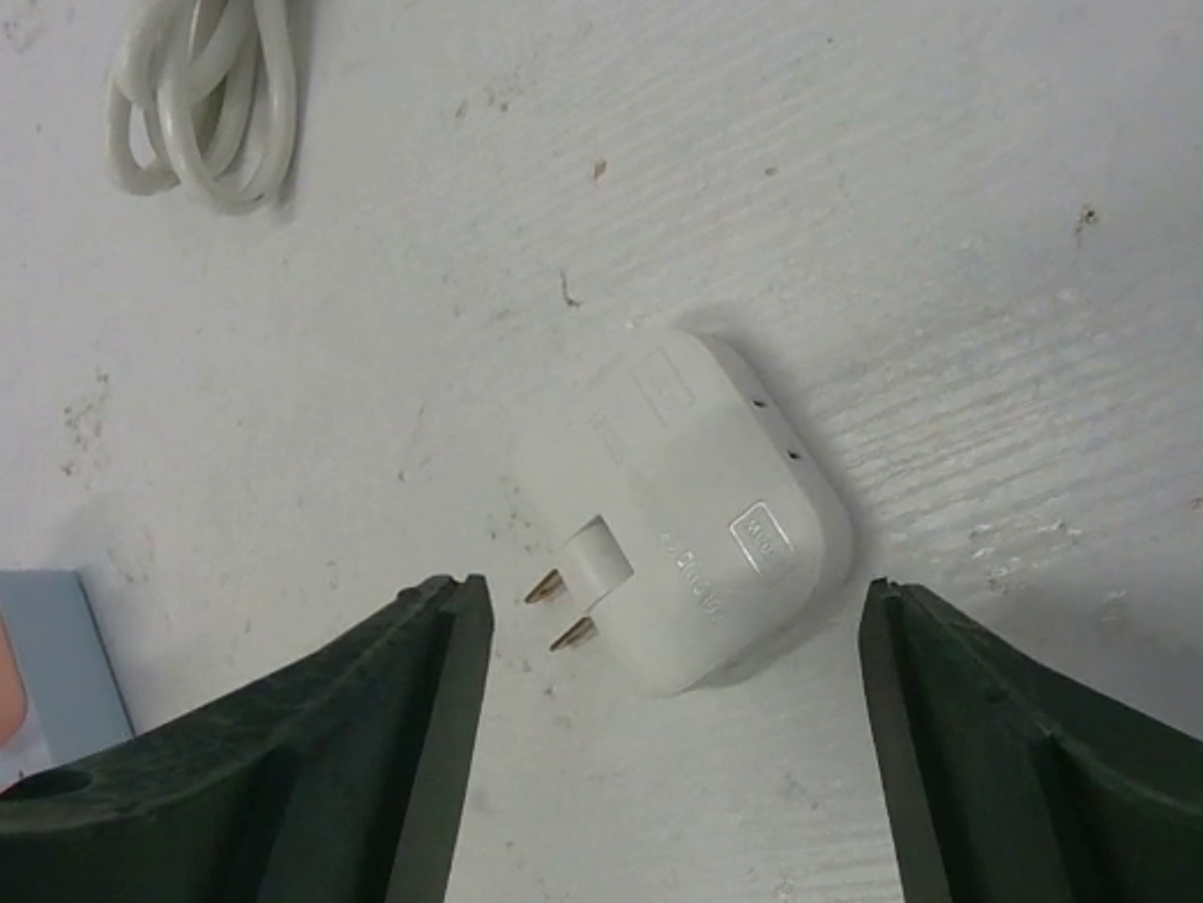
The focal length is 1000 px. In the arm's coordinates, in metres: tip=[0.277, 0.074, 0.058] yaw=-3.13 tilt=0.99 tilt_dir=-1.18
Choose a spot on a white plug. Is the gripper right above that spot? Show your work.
White plug: at (674, 484)
Where the gripper would land: (785, 574)
Error right in the picture: about -0.024 m
Error up in the picture: about 0.017 m
Picture right, in the arm's axes = (cos(yaw), sin(yaw)) = (cos(-3.13), sin(-3.13)) = (-1.000, -0.012)
Picture up, in the arm's axes = (-sin(yaw), cos(yaw)) = (0.012, -1.000)
Move = error right * picture right + error up * picture up = -0.024 * (-1.000, -0.012) + 0.017 * (0.012, -1.000) = (0.024, -0.017) m
New position = tip + move = (0.277, 0.074) + (0.024, -0.017) = (0.301, 0.057) m
Distance to move = sqrt(0.024^2 + (-0.017)^2) = 0.029 m
Lined up (within 0.02 m)? 0.029 >= 0.02, so no
